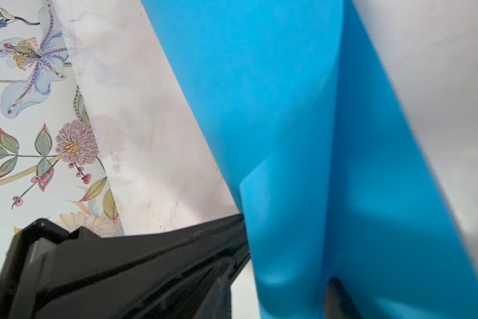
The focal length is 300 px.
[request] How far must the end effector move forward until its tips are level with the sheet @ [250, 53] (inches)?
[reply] 1.1 in.
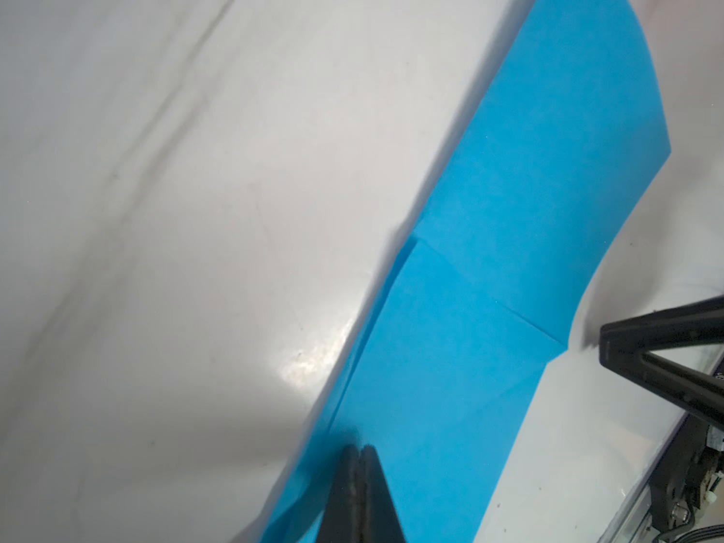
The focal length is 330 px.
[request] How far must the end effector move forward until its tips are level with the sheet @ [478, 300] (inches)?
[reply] 1.4 in.
